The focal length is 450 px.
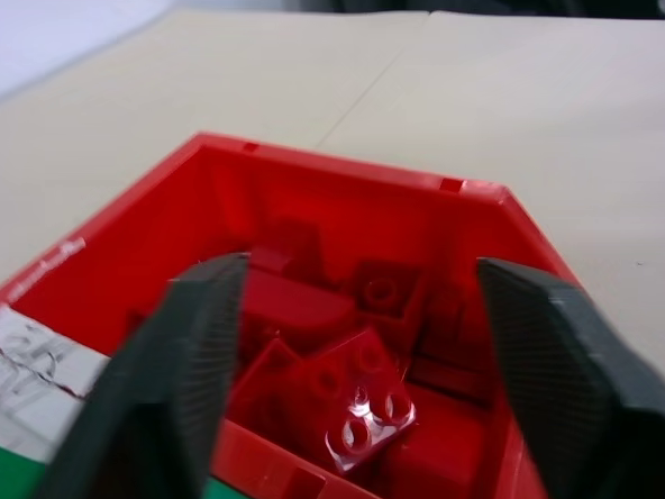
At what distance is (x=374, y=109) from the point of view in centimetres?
37.6

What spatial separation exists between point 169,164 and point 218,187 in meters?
0.027

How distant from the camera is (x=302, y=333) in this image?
0.549 ft

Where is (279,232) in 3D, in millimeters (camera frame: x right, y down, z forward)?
(-25, -8, 211)

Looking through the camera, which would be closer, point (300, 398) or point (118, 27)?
point (300, 398)

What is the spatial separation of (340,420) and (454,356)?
0.198ft

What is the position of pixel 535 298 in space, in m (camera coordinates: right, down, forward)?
(0.035, 0.008, 0.076)

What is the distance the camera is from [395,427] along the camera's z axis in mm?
143

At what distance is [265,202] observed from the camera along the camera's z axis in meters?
0.214

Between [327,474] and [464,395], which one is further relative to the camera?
[464,395]

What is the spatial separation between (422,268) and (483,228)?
34mm

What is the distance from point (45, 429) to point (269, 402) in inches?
2.54

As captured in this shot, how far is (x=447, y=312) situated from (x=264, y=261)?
83 millimetres

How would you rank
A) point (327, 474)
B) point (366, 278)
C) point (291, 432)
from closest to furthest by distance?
point (327, 474)
point (291, 432)
point (366, 278)

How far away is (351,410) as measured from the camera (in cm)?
14.3

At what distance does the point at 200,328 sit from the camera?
6.9 cm

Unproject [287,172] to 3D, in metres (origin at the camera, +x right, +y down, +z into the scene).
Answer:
(-0.020, -0.034, 0.197)

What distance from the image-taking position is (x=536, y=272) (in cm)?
8.7

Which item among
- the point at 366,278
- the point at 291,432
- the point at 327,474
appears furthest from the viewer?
the point at 366,278

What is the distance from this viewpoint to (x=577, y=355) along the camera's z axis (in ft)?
0.209

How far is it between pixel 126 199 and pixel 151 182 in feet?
0.044

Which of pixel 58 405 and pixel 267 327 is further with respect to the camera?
pixel 267 327

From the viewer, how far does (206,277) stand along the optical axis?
85 mm
